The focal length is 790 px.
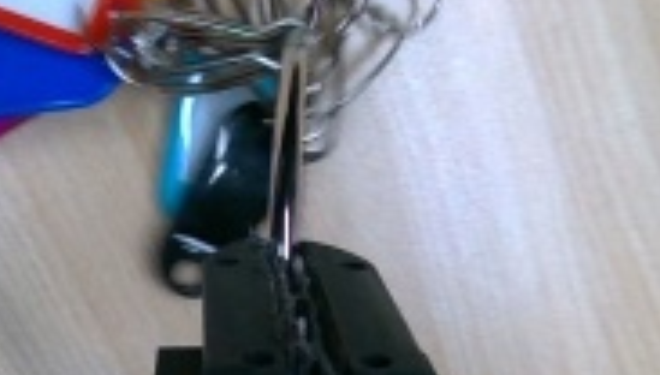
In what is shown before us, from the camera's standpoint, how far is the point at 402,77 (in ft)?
0.62

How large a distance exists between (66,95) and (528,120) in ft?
0.36

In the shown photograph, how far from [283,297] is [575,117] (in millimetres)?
126

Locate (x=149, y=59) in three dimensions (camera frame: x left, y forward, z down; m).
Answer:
(0.037, 0.161, -0.026)

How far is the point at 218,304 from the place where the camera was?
0.315 feet

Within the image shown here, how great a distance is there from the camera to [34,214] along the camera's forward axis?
166 mm

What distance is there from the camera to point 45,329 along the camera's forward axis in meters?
0.17

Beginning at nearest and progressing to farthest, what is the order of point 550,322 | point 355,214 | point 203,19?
point 203,19, point 355,214, point 550,322

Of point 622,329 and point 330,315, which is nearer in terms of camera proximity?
point 330,315

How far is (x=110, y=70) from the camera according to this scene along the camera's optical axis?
0.16 m

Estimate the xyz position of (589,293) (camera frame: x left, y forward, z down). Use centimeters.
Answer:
(-6.8, 21.8, 2.9)

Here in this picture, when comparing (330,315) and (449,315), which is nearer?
(330,315)

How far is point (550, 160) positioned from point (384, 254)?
4.8cm

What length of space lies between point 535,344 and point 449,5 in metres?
0.09

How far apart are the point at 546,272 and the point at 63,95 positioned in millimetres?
130

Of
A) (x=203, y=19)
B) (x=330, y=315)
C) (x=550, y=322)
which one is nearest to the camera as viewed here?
(x=330, y=315)

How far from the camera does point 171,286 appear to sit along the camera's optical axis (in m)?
0.18

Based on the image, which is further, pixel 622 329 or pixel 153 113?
pixel 622 329

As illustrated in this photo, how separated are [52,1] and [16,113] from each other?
0.077ft

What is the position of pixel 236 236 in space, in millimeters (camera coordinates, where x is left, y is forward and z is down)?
(22, 178, 11)

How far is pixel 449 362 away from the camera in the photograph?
0.21 m

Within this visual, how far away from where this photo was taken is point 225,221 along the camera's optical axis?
176 millimetres

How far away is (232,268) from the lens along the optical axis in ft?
0.38
